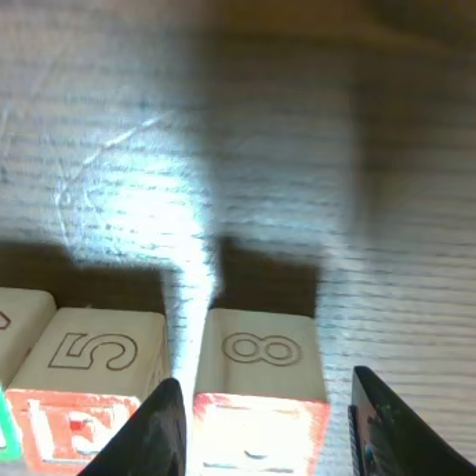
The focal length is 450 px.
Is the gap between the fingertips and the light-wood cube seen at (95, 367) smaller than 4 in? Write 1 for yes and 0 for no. 1
